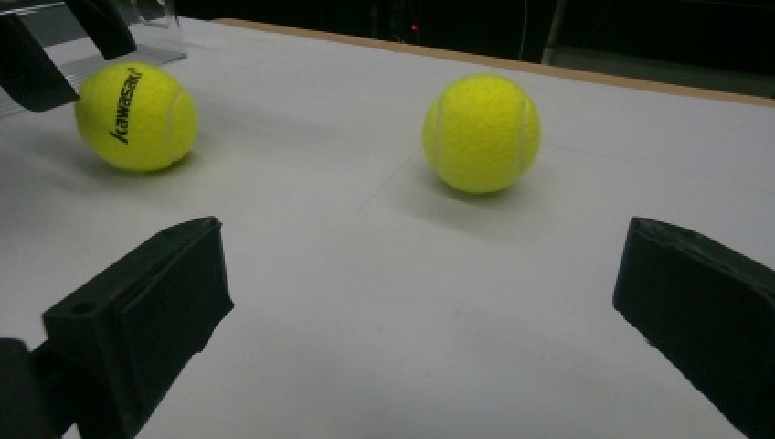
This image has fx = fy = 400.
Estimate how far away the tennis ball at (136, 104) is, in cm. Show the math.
Actual span ≈ 6.4 cm
Edge pixels: (136, 61), (136, 171)
Apparent span = 171 - 61 = 110 px
Distance from the camera = focal length × actual span / apparent span = 400 × 6.4 / 110 = 23.3 cm
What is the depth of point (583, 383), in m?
0.146
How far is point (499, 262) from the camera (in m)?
0.195
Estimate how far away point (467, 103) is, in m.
0.199
